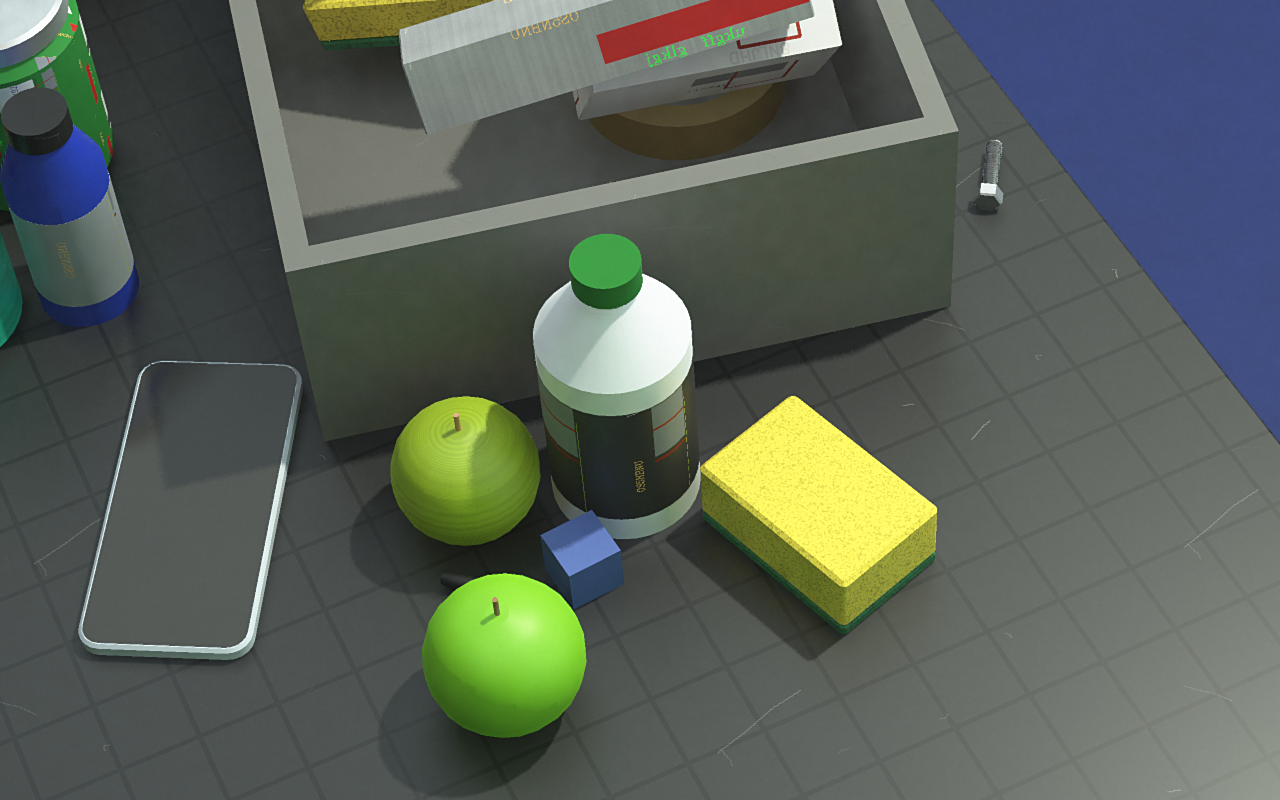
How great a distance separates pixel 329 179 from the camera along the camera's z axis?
144.9cm

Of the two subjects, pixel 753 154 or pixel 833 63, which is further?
pixel 833 63

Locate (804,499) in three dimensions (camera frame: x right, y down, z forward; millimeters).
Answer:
(71, 43, 1269)

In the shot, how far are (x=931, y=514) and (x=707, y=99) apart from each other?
0.302 meters

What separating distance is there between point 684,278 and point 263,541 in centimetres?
22.2

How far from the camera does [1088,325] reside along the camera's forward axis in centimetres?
136.9

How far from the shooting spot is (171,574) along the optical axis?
1.300 meters

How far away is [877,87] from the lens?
4.527 ft

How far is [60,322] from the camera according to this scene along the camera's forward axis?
4.608 ft

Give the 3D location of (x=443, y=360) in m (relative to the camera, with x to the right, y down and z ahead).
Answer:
(-0.089, -0.018, 1.327)

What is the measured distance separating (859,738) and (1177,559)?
16.7cm

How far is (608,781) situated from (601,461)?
0.138 metres

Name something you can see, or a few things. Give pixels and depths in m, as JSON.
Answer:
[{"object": "sponge", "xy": [818, 513], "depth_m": 1.264}, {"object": "bolt", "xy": [989, 183], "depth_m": 1.414}]

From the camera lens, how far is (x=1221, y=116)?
249.1cm

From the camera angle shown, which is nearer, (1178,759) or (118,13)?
(1178,759)

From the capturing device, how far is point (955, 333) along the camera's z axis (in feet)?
4.497

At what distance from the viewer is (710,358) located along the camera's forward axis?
1.370 meters
